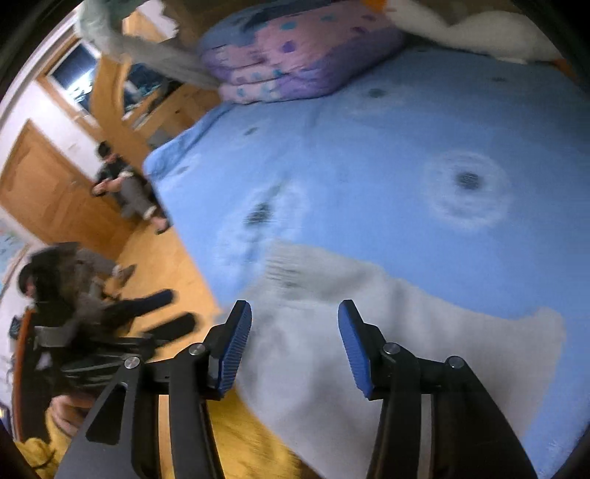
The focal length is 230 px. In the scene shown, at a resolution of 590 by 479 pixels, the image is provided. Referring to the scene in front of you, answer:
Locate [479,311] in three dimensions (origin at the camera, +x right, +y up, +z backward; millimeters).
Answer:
(165, -56, -145)

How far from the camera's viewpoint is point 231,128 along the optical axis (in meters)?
0.695

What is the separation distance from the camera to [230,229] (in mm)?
365

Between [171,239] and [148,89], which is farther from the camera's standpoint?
[148,89]

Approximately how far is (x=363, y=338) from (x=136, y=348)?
0.142 meters

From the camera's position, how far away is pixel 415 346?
14.6cm

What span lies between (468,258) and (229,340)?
0.717 feet

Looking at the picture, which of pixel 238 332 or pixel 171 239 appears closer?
pixel 238 332

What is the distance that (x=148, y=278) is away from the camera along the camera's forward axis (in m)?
1.405

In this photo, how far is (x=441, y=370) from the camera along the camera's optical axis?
0.061 m

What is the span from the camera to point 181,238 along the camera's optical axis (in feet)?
1.492

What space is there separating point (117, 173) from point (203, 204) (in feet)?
5.988

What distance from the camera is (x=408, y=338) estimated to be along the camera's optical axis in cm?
15.2

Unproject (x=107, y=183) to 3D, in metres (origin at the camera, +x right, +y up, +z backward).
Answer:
(-1.571, 0.547, -1.393)

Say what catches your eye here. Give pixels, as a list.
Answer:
- grey pants [307,356]

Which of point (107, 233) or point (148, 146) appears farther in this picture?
point (107, 233)

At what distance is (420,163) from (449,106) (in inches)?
7.37

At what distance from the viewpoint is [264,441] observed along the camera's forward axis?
0.144 meters
